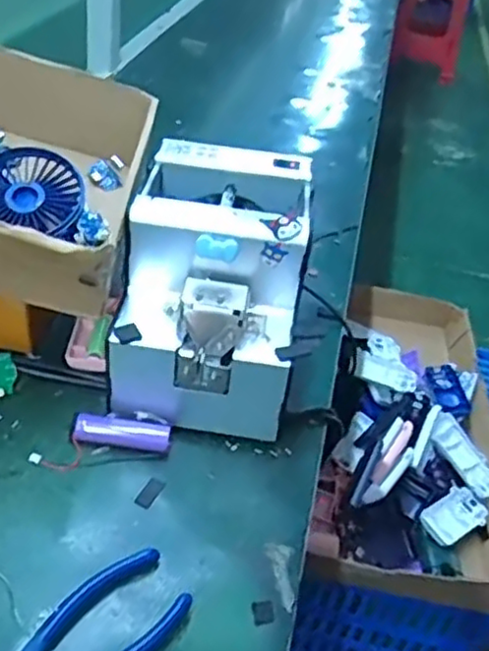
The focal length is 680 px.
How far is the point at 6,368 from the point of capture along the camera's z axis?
0.499 metres

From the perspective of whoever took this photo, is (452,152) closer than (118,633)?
No

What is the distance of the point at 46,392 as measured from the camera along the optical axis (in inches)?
20.06

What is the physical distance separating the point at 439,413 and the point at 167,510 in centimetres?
56.2

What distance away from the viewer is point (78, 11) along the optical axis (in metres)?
0.932

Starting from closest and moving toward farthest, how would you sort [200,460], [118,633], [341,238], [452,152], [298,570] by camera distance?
[118,633], [298,570], [200,460], [341,238], [452,152]

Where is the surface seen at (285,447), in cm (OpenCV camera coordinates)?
(3.0, 8.9, 50.4)

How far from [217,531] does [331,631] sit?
573 mm

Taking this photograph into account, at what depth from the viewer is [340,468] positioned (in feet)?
2.898

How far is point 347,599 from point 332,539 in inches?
6.99

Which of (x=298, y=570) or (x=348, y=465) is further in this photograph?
(x=348, y=465)

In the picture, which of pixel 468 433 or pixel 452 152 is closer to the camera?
pixel 468 433

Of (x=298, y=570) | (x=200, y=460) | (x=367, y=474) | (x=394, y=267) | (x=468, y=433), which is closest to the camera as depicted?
(x=298, y=570)

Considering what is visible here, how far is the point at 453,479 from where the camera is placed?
2.916 feet

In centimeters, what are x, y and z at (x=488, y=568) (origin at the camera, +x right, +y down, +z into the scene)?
(28.0, 28.0, 81.1)

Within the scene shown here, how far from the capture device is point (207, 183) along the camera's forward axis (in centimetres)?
52.4

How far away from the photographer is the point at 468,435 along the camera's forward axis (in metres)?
0.932

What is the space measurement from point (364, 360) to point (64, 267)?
0.650 m

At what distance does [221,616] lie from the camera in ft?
1.314

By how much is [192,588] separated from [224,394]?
0.410 ft

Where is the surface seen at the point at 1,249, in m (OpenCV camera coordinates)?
(-0.151, -0.047, 0.413)

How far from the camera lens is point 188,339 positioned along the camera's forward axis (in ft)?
1.485

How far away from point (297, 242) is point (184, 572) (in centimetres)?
22.0
